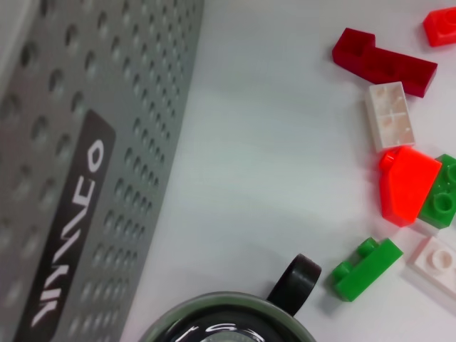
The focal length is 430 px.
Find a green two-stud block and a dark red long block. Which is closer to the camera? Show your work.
Green two-stud block: pixel (352, 279), depth ~ 18.8 cm
Dark red long block: pixel (355, 53), depth ~ 21.7 cm
Depths: 18.8 < 21.7
Closer to the camera: green two-stud block
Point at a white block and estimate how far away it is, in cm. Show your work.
Position in the image: (385, 99)
Edge pixels: (382, 84), (395, 146)
Size in the image = sqrt((395 - 382)**2 + (146 - 84)**2) = 63 px
Actual size ~ 3.1 cm
Depth = focal length * actual size / size in the image = 430 * 3.1 / 63 = 21.2 cm
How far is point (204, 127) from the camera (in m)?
0.22
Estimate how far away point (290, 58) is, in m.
0.23
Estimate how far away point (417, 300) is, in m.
0.20
